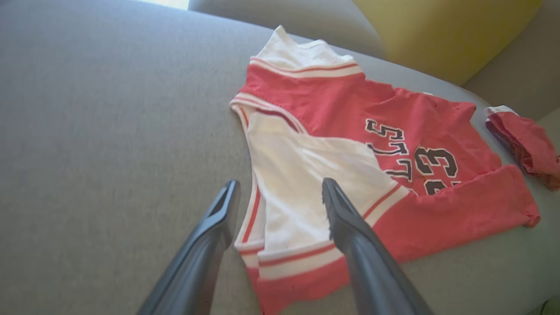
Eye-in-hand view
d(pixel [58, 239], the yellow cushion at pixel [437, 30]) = 0.845 m.
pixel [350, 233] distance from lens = 0.076 m.
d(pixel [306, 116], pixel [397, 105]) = 0.149 m.
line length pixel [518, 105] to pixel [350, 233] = 0.876 m.
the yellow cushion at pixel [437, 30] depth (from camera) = 0.575 m.
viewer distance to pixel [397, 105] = 0.289 m.
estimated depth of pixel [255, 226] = 0.153 m.
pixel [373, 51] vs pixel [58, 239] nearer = Pixel [58, 239].
